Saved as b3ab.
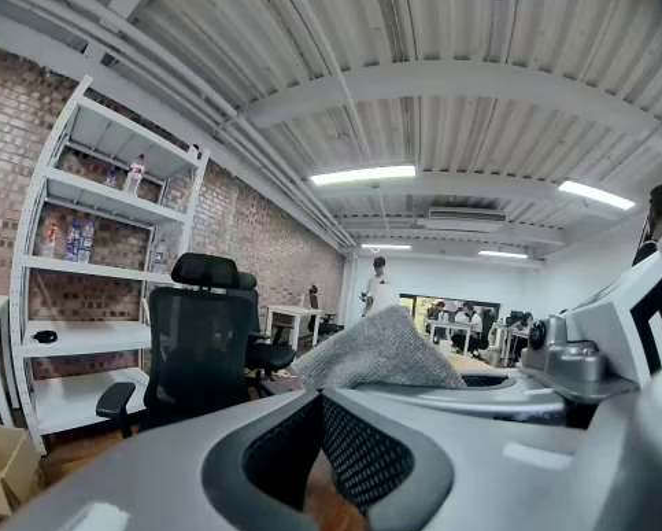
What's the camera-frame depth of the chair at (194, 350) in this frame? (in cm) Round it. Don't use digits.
Seventy-nine centimetres
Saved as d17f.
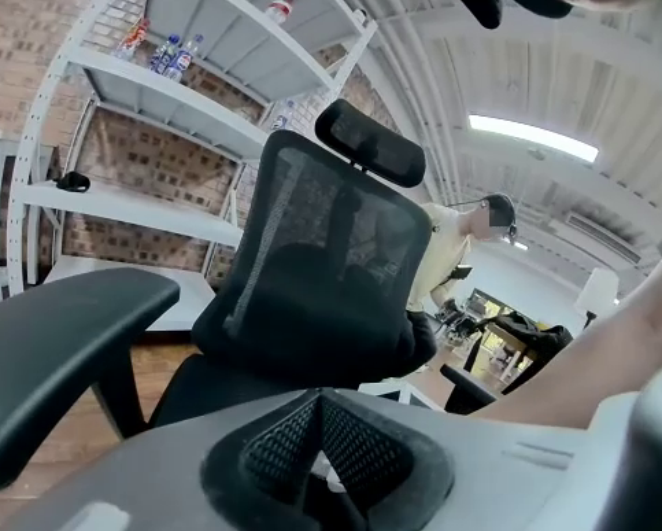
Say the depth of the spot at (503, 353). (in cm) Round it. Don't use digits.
Three hundred fifty-four centimetres
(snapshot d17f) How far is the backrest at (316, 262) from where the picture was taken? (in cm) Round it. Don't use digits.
Forty-six centimetres
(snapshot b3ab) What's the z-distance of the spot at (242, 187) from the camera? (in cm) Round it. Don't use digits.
Two hundred sixty centimetres
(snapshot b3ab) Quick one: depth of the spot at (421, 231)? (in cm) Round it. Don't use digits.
Four hundred seventy-seven centimetres
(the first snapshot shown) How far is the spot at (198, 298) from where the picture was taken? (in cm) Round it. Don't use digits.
Ninety-two centimetres
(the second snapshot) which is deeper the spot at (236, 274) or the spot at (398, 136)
The spot at (398, 136)
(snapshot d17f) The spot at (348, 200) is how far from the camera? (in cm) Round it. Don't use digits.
Fifty-three centimetres
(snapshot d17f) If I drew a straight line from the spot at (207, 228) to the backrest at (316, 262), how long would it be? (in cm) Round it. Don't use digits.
Fifty-four centimetres
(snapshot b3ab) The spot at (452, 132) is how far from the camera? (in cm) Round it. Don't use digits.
Two hundred nineteen centimetres
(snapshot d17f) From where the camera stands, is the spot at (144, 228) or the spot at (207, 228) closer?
The spot at (207, 228)
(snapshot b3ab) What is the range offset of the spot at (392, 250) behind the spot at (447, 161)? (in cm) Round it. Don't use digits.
Two hundred seventy-nine centimetres
